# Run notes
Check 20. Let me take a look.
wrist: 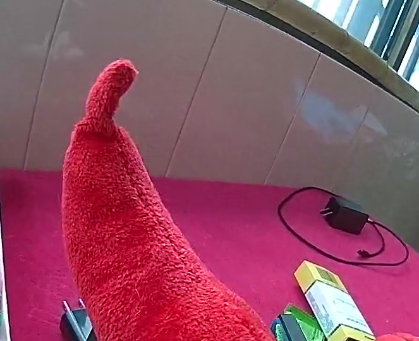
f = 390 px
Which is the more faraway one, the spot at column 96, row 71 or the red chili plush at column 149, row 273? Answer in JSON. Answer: {"result": "spot at column 96, row 71"}
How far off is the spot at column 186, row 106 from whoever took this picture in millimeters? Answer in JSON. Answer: {"result_mm": 511}
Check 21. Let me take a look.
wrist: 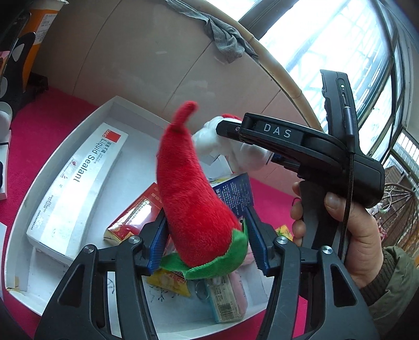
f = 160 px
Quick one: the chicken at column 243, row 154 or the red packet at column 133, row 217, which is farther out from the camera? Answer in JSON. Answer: {"result": "chicken"}
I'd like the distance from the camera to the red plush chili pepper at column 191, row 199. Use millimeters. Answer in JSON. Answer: {"result_mm": 93}
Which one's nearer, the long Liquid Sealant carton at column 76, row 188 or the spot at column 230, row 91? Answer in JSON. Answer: {"result": "long Liquid Sealant carton at column 76, row 188"}
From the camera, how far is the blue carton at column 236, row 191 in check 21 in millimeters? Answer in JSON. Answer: {"result_mm": 190}
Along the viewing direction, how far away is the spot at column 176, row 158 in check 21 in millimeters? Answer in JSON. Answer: {"result_mm": 100}
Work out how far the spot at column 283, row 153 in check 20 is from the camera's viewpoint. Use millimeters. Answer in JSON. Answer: {"result_mm": 656}
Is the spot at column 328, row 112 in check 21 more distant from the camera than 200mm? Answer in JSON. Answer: {"result": false}
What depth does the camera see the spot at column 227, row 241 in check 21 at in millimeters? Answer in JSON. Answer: {"result_mm": 82}
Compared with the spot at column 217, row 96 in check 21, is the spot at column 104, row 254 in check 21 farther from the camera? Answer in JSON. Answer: {"result": false}
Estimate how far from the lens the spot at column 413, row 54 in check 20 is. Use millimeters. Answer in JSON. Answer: {"result_mm": 1020}
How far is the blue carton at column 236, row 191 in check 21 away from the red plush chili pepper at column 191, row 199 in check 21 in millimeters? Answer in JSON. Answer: {"result_mm": 107}
